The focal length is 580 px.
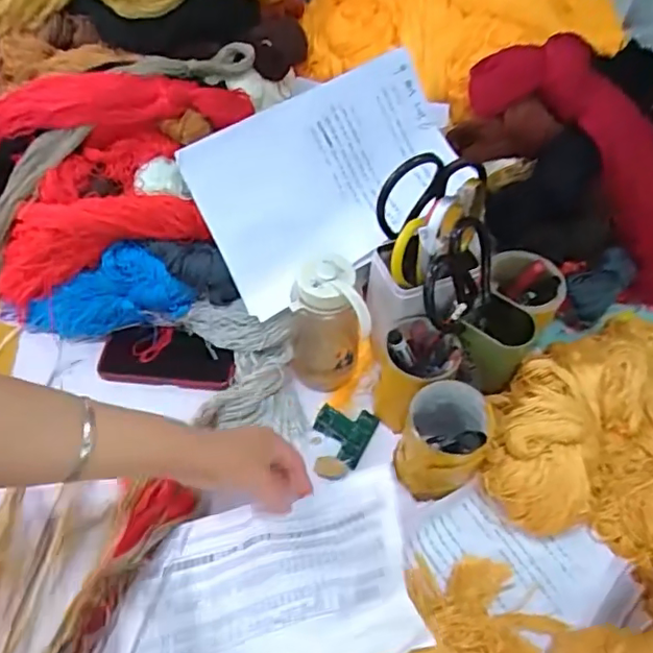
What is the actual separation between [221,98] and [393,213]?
240mm

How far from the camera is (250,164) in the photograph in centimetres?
69.1

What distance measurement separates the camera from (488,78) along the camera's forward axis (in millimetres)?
744

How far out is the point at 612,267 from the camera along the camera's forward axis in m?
0.770

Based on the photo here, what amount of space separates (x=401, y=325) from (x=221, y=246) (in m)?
0.230

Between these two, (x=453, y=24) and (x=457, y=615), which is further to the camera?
(x=453, y=24)

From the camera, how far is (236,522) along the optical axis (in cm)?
58.3

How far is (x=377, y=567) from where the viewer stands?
477 mm

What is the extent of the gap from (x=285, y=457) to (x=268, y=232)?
0.267m

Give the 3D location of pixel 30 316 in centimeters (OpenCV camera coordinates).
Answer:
(-37.5, -1.3, 74.2)

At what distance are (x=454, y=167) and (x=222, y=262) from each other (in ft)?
0.922

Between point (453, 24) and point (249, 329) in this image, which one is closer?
point (249, 329)

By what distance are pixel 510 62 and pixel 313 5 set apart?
1.103 ft

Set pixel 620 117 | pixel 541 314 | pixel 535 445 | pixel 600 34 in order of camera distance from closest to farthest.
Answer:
pixel 535 445 < pixel 541 314 < pixel 620 117 < pixel 600 34

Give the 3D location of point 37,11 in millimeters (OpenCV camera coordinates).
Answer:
(-380, -412, 767)

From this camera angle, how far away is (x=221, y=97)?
26.75 inches

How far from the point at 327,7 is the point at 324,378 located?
1.810ft

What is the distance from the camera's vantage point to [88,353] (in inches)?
29.60

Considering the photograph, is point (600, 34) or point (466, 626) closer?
point (466, 626)

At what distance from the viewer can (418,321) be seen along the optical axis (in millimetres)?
642

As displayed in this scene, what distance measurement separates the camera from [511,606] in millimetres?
571

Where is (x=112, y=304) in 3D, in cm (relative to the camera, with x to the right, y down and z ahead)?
(-26.8, -2.8, 73.2)

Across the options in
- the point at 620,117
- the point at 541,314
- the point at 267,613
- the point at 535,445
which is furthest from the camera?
the point at 620,117
